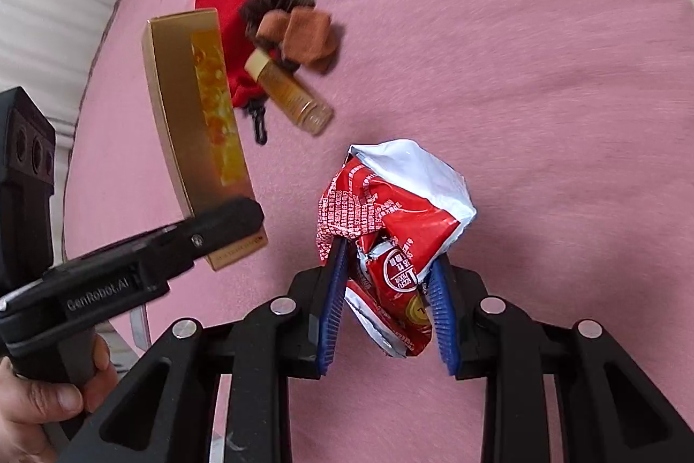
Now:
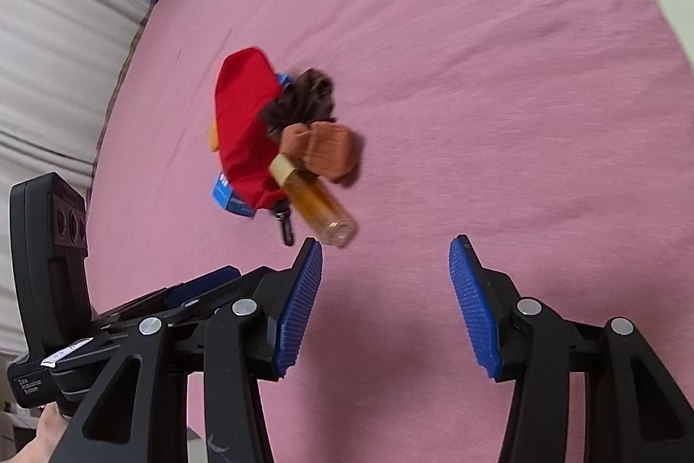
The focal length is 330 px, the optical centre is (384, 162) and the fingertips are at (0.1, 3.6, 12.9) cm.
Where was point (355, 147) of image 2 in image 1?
[335, 33]
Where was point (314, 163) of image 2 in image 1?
[291, 45]
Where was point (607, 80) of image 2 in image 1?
out of view
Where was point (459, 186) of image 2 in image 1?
[444, 59]
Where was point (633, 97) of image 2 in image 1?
out of view
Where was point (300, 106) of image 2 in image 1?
[280, 2]
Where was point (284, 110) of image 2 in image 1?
[264, 7]
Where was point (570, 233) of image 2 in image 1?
[569, 101]
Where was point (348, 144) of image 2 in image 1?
[328, 27]
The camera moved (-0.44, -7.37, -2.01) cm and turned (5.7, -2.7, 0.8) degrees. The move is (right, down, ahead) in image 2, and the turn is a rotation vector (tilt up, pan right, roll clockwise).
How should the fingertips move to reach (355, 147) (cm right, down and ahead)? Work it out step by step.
Same point in image 1: (335, 33)
Lens distortion: too large to triangulate
Depth by eye ~ 31.5 cm
Right of the camera = (x - centre x) * depth / focal length = (355 - 384) * 31.5 / 330 = -2.8 cm
Down from the camera = (y - centre y) * depth / focal length = (147 - 162) * 31.5 / 330 = -1.4 cm
Offset = (right, down, depth) - fingertips = (-2.8, -1.4, 31.5) - (0.1, 3.6, 12.9) = (-2.9, -5.0, 18.6) cm
Between the fingers? no
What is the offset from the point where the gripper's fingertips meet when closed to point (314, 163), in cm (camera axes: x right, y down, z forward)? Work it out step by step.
Same point in image 1: (291, 45)
Lens distortion: too large to triangulate
Depth by eye ~ 29.6 cm
Right of the camera = (x - centre x) * depth / focal length = (314 - 384) * 29.6 / 330 = -6.3 cm
Down from the camera = (y - centre y) * depth / focal length = (163 - 162) * 29.6 / 330 = 0.1 cm
Offset = (right, down, depth) - fingertips = (-6.3, 0.1, 29.6) - (0.1, 3.6, 12.9) = (-6.4, -3.5, 16.7) cm
Between the fingers? no
